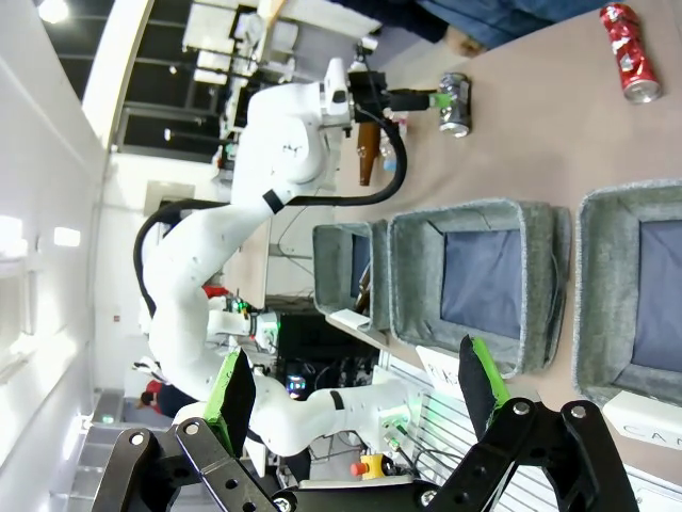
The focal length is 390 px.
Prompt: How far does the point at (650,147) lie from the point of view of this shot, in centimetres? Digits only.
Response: 33.9

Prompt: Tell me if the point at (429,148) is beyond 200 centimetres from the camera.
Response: no

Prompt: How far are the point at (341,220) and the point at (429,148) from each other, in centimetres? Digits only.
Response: 42.3

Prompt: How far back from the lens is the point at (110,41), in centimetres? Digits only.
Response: 360.5

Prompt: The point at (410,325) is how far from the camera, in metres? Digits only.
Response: 0.676

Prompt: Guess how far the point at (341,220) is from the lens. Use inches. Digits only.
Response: 43.9

